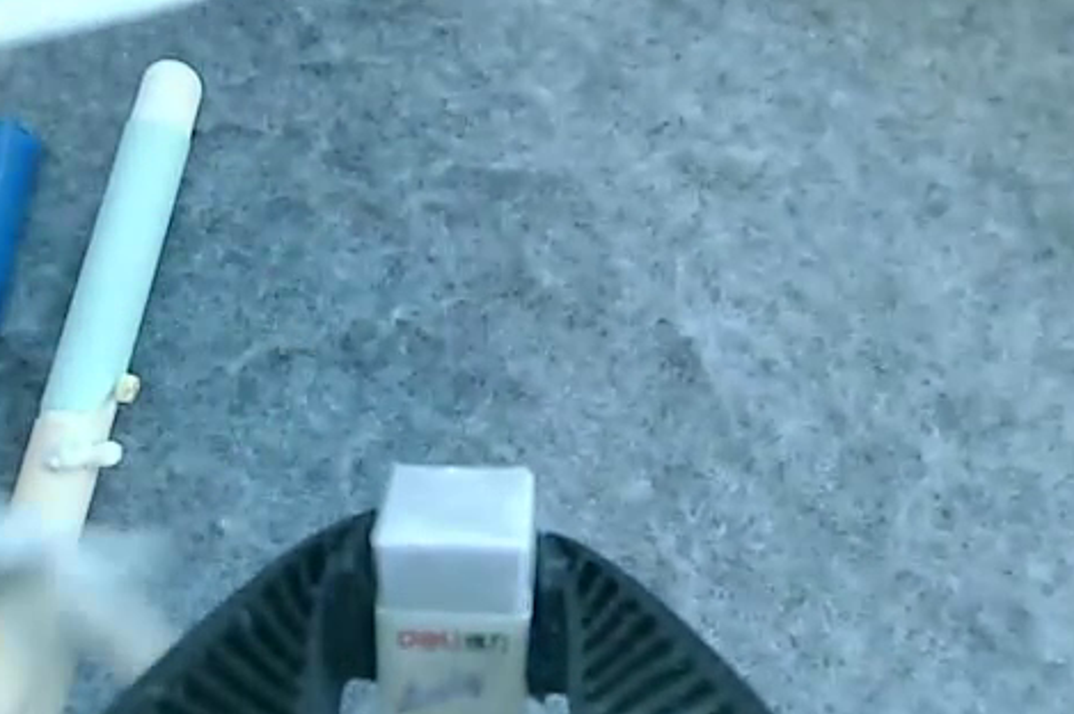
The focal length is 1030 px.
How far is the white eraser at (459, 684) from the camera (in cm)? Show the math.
True size ≈ 1.7 cm
Endpoints: (378, 684), (525, 684)
Apparent size = 525 - 378 = 147 px
Distance = focal length * true size / apparent size = 1030 * 1.7 / 147 = 11.9 cm
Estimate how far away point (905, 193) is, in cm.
20.9
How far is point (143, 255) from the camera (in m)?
0.190
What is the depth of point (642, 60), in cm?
21.3
